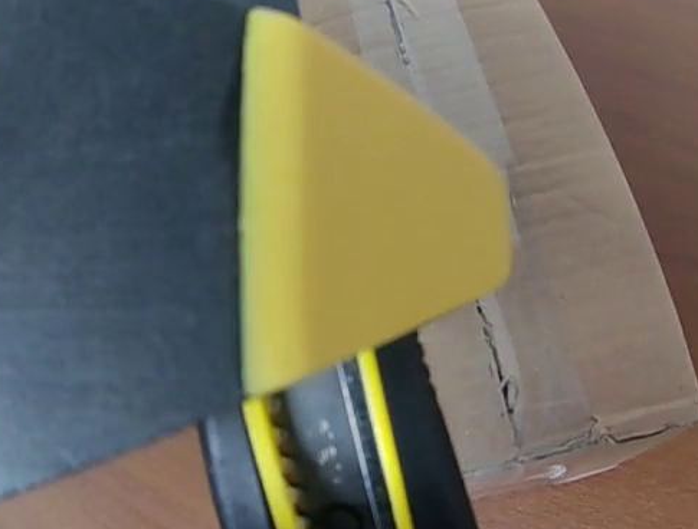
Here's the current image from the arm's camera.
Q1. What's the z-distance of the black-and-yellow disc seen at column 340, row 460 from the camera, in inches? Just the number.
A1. 3

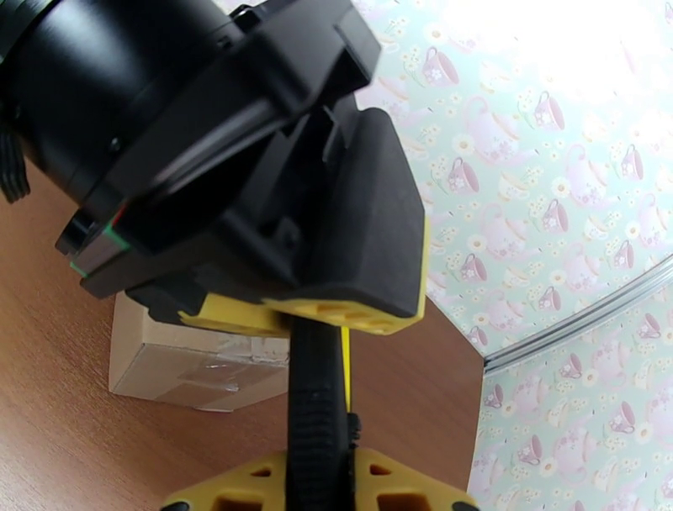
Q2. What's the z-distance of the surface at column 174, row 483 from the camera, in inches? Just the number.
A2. 10

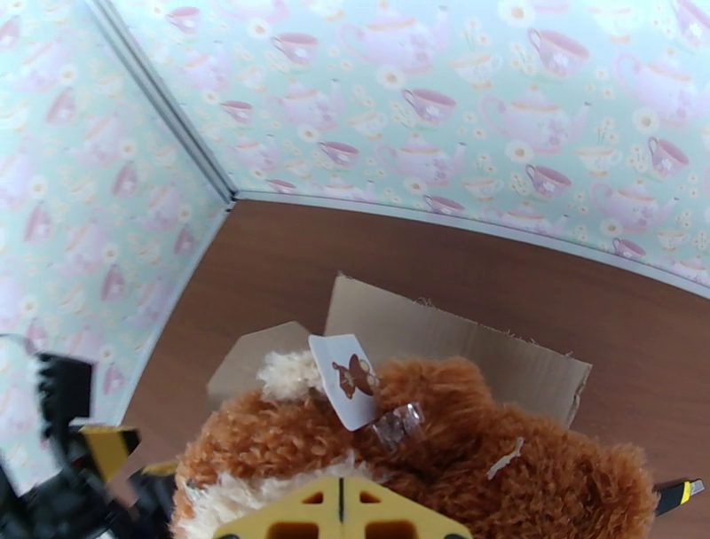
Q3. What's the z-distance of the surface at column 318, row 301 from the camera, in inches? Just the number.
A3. 22

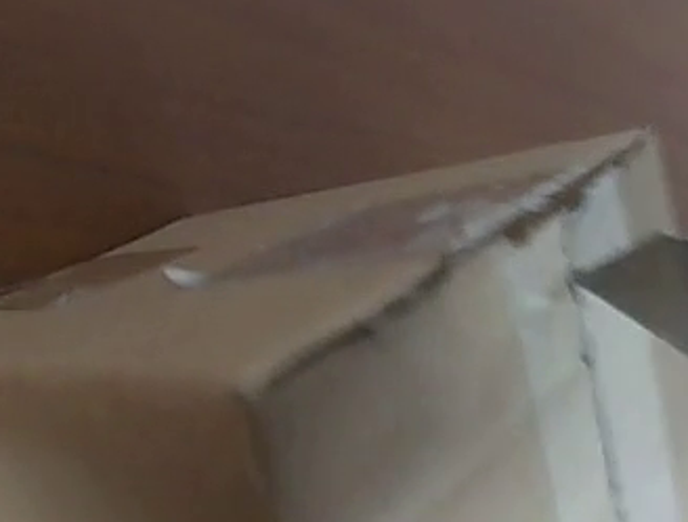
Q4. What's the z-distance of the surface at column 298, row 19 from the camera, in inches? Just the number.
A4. 13

